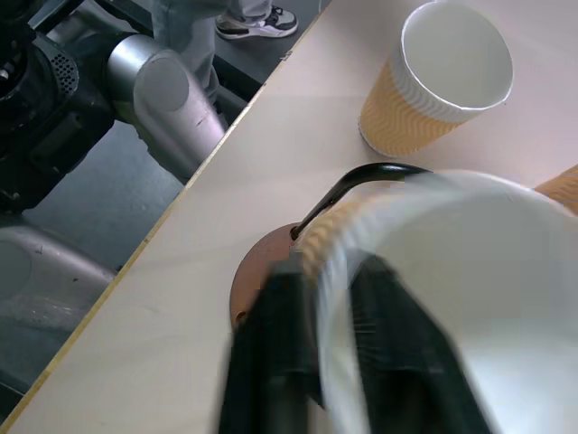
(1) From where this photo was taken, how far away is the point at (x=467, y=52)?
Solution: Approximately 8.8 inches
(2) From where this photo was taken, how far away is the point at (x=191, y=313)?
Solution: Approximately 8.8 inches
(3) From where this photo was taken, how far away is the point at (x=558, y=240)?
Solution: Approximately 3.8 inches
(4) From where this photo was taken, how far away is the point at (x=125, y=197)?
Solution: Approximately 39.4 inches
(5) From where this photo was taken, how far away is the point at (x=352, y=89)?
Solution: Approximately 11.3 inches
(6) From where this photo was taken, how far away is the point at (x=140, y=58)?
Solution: Approximately 14.0 inches
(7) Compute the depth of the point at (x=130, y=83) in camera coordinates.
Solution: Approximately 13.8 inches
